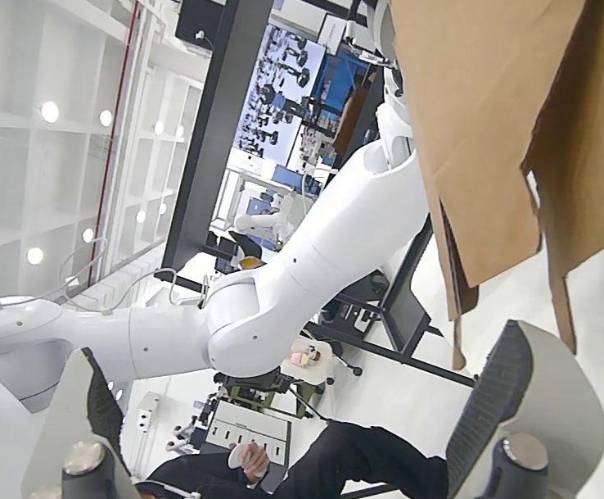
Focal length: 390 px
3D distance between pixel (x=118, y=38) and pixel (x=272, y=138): 2.7m
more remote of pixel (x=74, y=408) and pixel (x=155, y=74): pixel (x=155, y=74)
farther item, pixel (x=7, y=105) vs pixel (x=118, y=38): pixel (x=118, y=38)
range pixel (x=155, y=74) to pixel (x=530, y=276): 5.8m
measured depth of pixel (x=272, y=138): 3.6m
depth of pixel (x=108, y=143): 5.3m
